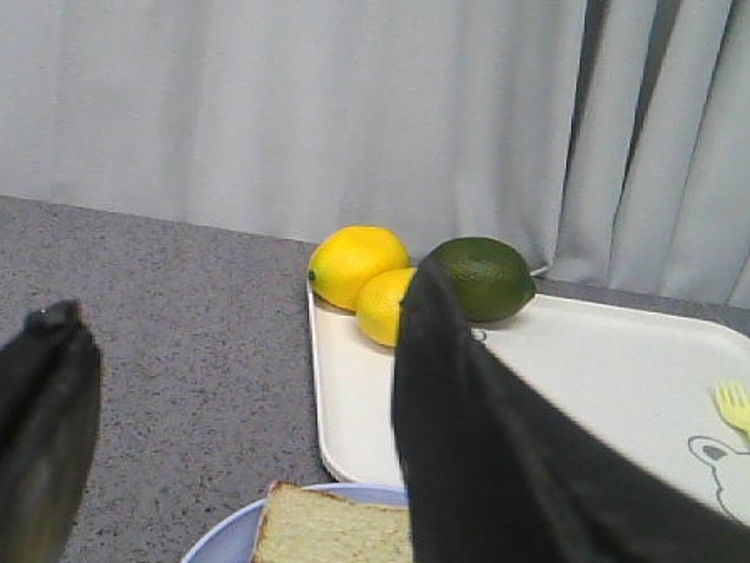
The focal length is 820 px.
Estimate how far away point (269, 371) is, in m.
0.559
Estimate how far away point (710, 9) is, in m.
0.682
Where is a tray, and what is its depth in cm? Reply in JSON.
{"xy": [633, 373], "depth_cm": 63.7}
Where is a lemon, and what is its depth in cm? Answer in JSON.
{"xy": [358, 253], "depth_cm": 63.3}
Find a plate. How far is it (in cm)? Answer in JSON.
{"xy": [221, 553], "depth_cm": 37.7}
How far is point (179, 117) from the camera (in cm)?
73.0
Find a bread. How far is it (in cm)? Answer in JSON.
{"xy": [339, 548], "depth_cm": 37.2}
